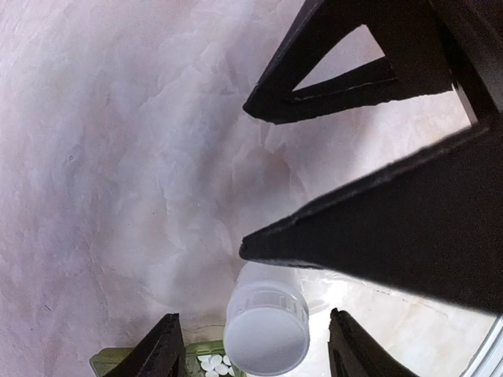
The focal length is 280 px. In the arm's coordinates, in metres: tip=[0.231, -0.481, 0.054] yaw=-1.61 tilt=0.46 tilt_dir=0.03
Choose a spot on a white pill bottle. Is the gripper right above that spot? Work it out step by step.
White pill bottle: pixel (266, 333)
Spot straight below the gripper: (255, 326)
Error right in the image ~ 0.004 m
Error up in the image ~ 0.006 m (measured in the arm's xy plane; from this camera angle, the point appears below the landing spot)
Image right, in the arm's axes = (cos(yaw), sin(yaw)) = (cos(-1.61), sin(-1.61)) = (-0.039, -0.999)
Image up, in the arm's axes = (-sin(yaw), cos(yaw)) = (0.999, -0.039)
Move = error right * image right + error up * image up = 0.004 * (-0.039, -0.999) + 0.006 * (0.999, -0.039) = (0.006, -0.004) m
New position = tip + move = (0.231, -0.481) + (0.006, -0.004) = (0.237, -0.485) m
Length of the move = sqrt(0.006**2 + (-0.004)**2) = 0.007 m
Lined up (within 0.02 m)? 0.007 < 0.02, so yes
